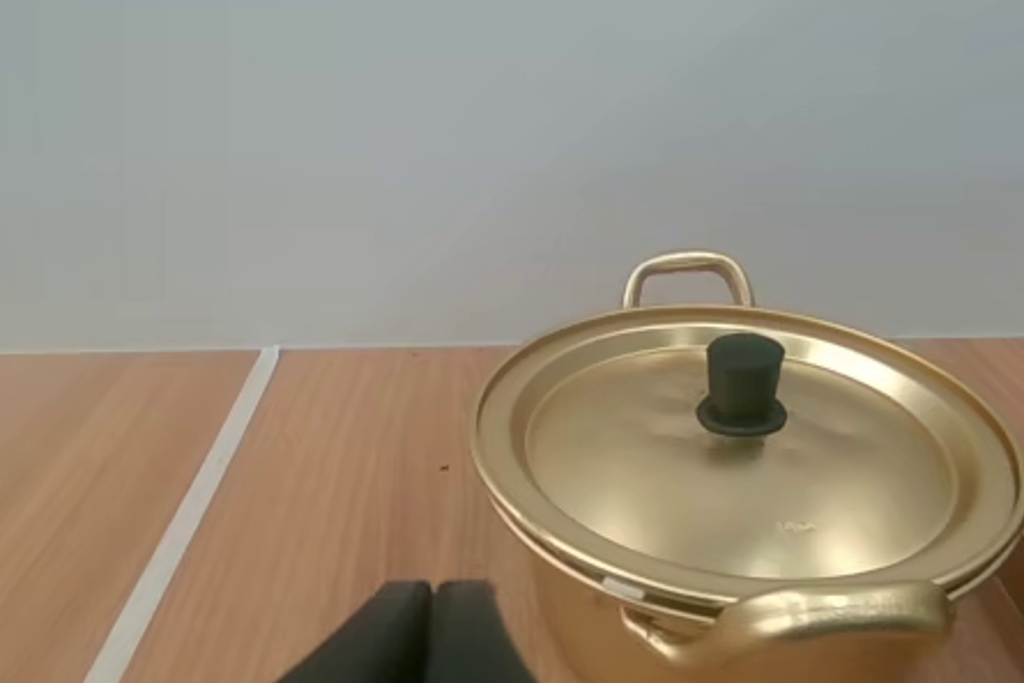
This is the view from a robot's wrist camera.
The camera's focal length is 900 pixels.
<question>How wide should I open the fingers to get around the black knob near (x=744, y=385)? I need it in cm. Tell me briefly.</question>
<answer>Around 2.1 centimetres across.</answer>
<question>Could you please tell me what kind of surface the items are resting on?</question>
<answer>A wood-grain surface</answer>
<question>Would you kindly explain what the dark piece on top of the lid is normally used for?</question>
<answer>It is normally used as a grip for lifting the lid.</answer>
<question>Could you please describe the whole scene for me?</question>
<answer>A shiny gold-coloured pot with two loop handles and a lid with a black knob sits on the right side of a wood-grain surface. A pale strip runs along the surface on the left, and a plain light grey wall is behind. The dark tips of a gripper are visible at the bottom edge.</answer>
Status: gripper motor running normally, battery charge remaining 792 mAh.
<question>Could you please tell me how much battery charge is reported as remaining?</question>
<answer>792 mAh</answer>
